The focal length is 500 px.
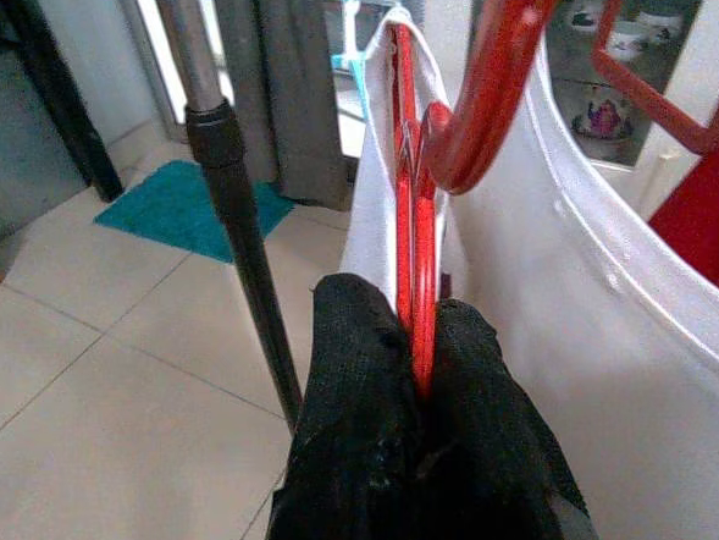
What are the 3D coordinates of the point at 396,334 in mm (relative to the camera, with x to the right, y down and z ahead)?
(5, 9, 72)

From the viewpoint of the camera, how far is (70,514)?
817mm

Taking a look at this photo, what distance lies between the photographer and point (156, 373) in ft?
3.288

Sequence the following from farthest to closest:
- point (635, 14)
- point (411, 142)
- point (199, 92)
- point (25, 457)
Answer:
point (25, 457) > point (635, 14) > point (199, 92) > point (411, 142)

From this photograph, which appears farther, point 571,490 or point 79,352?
point 79,352

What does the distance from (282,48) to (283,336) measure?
0.791m

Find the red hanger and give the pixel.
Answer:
[405,202]

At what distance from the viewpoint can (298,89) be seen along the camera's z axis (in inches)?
41.47

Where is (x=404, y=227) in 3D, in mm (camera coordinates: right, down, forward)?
(8, -8, 90)

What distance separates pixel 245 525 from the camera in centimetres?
79.6

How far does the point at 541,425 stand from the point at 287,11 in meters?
1.033

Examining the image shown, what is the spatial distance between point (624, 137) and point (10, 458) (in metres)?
1.185

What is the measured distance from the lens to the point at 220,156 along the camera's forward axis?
0.273 m

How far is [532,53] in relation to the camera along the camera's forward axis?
60 millimetres

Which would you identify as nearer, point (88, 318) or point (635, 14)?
point (635, 14)

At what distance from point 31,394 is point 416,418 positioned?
3.773 ft

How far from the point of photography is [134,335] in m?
1.072

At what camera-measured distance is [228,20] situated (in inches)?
39.00
